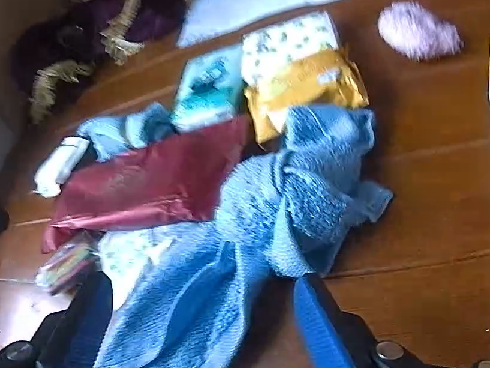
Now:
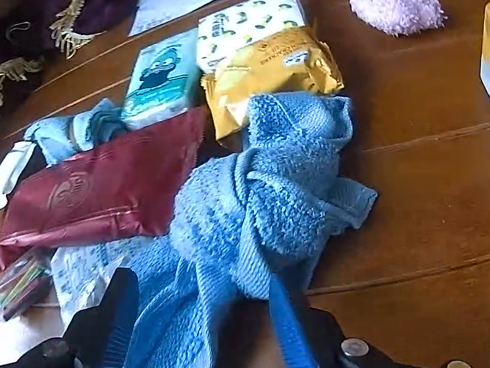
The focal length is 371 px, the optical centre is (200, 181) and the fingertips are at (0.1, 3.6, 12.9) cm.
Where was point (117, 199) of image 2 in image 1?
[168, 189]
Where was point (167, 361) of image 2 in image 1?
[204, 330]
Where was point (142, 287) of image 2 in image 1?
[186, 265]
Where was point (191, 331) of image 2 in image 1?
[227, 303]
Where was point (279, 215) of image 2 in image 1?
[309, 203]
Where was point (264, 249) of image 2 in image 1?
[295, 231]
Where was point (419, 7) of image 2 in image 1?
[438, 34]
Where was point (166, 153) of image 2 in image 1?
[213, 152]
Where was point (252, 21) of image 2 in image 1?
[292, 41]
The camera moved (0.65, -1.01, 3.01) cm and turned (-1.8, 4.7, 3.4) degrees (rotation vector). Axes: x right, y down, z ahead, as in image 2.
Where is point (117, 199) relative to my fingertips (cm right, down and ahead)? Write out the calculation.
Same point in image 1: (168, 189)
Lens distortion: too large to triangulate
Depth ≈ 19.6 cm
Right of the camera = (x - centre x) · depth / focal length = (117 - 200) · 19.6 / 371 = -4.4 cm
Down from the camera = (y - centre y) · depth / focal length = (199 - 181) · 19.6 / 371 = 1.0 cm
From the fingertips = (right, down, depth) - fingertips = (-4.4, 1.0, 19.6) - (0.1, 3.6, 12.9) = (-4.5, -2.6, 6.7) cm
Between the fingers? no
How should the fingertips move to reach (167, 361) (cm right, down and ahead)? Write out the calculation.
Same point in image 1: (204, 330)
Lens distortion: too large to triangulate
Depth ≈ 15.7 cm
Right of the camera ≈ -1.5 cm
Down from the camera ≈ 8.3 cm
From the fingertips = (right, down, depth) - fingertips = (-1.5, 8.3, 15.7) - (0.1, 3.6, 12.9) = (-1.6, 4.7, 2.8) cm
Between the fingers? no
